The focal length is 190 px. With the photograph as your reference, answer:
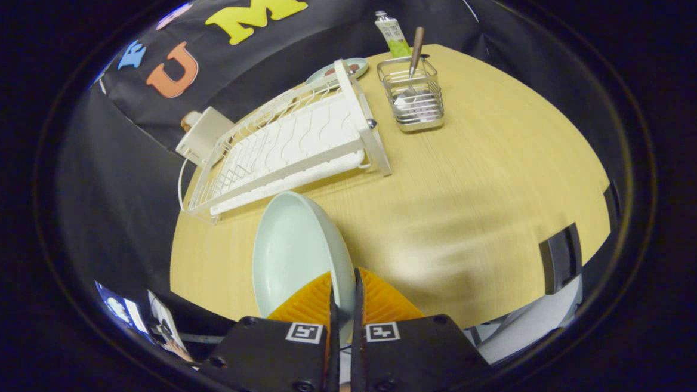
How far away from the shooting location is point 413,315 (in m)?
0.08

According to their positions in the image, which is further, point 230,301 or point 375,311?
point 230,301

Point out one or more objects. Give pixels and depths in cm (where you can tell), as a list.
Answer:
- rack (293, 143): 36.3 cm
- spoon (415, 54)

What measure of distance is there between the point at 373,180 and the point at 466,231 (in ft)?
0.45

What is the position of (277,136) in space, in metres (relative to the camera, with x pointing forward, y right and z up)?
(0.408, -0.166, 0.158)

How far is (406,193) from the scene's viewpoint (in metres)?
0.22

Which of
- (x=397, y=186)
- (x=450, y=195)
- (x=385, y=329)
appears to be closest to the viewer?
(x=385, y=329)

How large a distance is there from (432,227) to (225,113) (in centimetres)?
96.1

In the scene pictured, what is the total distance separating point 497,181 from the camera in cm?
17.2

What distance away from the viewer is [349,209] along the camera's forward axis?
238mm

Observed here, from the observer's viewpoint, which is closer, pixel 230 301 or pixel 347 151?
pixel 347 151

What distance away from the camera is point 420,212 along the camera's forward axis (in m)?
0.20

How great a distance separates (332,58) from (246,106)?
1.458 ft

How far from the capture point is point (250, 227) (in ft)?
0.99

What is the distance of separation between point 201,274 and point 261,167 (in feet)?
1.06

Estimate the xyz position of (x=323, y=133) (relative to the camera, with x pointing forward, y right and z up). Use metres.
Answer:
(0.338, -0.047, 0.132)

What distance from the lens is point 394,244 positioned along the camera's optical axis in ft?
0.63

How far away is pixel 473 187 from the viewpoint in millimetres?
184
